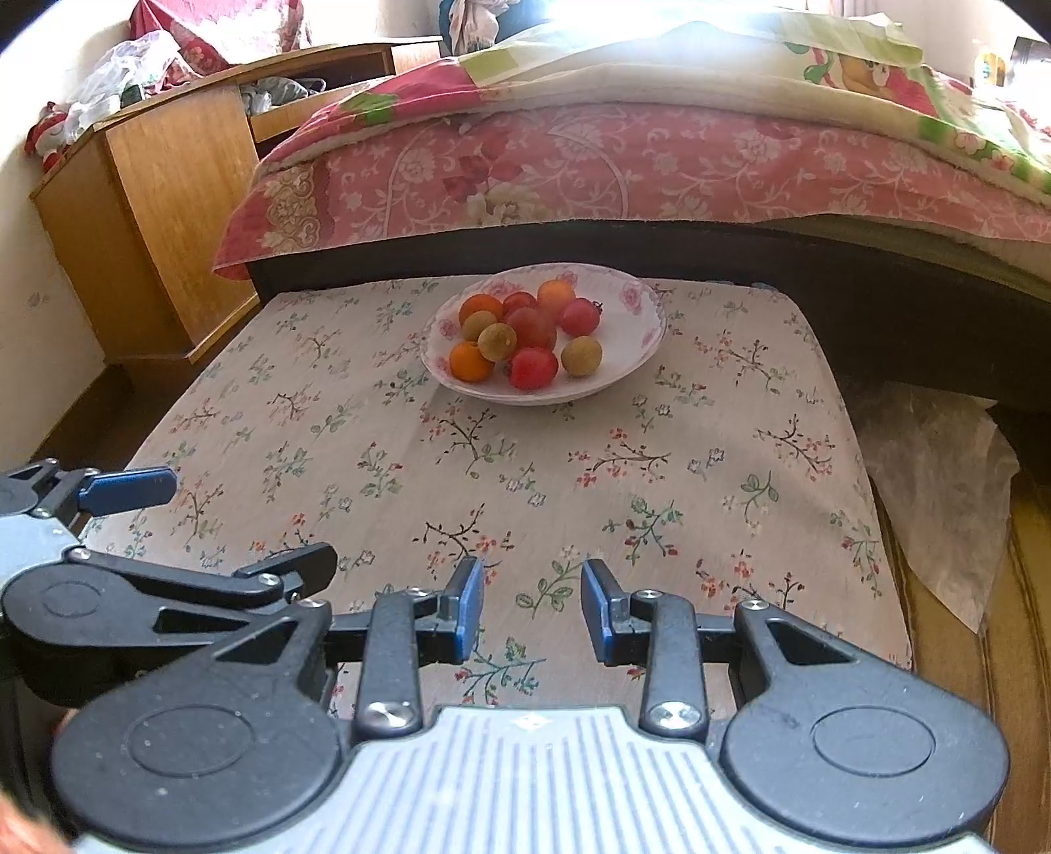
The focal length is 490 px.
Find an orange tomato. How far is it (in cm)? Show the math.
Location: (468, 366)
Endpoints: (454, 347), (482, 381)
Apparent size = sqrt((482 - 454)^2 + (381 - 347)^2) = 44 px
True size ≈ 3.1 cm
Depth = focal length * true size / apparent size = 490 * 3.1 / 44 = 34.5 cm
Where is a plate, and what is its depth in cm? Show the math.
Location: (629, 333)
Endpoints: (423, 347), (666, 320)
Apparent size = sqrt((666 - 423)^2 + (347 - 320)^2) = 244 px
True size ≈ 17.8 cm
Depth = focal length * true size / apparent size = 490 * 17.8 / 244 = 35.7 cm
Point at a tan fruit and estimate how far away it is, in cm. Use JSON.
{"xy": [498, 339], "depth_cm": 31.8}
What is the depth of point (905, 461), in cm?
49.0
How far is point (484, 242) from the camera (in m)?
0.452
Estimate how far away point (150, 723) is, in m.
0.040
